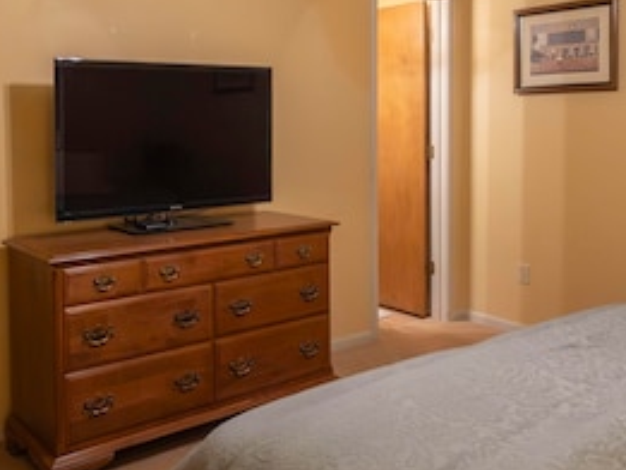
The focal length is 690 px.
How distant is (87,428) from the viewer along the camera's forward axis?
2.50 metres

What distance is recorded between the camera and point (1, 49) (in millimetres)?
2582

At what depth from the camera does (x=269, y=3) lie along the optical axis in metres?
3.44

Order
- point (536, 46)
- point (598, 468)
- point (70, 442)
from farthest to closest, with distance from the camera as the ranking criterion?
1. point (536, 46)
2. point (70, 442)
3. point (598, 468)

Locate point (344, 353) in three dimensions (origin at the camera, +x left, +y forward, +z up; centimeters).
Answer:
(-15, 398, -63)

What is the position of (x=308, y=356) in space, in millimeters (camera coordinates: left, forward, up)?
(40, 3176, -518)

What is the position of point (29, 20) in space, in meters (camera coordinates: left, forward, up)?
(1.16, 2.64, 0.88)

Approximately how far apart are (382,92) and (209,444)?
3.49 meters

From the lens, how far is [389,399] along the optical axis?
60.8 inches

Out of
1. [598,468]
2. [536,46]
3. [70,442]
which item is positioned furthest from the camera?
[536,46]

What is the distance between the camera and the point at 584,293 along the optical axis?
408cm

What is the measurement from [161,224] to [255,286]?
1.54 feet

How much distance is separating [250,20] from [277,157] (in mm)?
710

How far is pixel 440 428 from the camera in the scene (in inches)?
56.0

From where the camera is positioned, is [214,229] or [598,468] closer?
[598,468]

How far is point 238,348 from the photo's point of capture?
9.52 feet

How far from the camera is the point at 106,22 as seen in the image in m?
2.86

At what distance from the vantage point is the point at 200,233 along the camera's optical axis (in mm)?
2743

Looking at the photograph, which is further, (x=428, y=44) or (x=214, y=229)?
(x=428, y=44)

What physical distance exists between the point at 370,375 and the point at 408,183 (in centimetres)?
297

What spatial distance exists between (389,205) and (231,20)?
6.19ft

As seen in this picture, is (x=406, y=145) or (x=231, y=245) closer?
(x=231, y=245)

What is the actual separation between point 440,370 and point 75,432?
1408 mm
